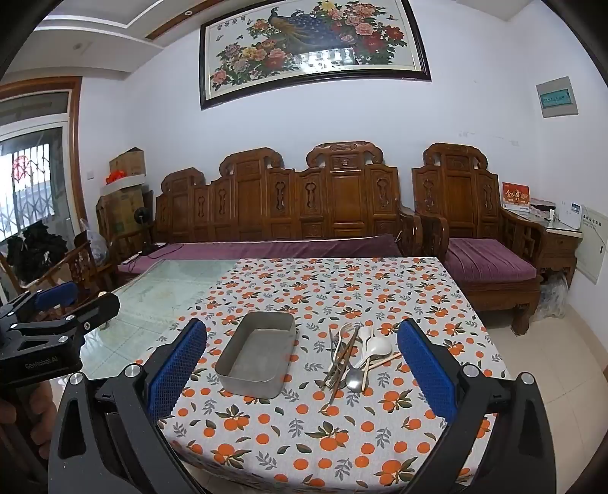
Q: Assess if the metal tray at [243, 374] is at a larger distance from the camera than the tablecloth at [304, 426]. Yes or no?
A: Yes.
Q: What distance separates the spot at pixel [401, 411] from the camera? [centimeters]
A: 30.5 cm.
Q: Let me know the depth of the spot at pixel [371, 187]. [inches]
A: 57.7 in.
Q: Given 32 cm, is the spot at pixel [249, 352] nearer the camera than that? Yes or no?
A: No.
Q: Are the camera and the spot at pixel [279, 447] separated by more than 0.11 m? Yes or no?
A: Yes.
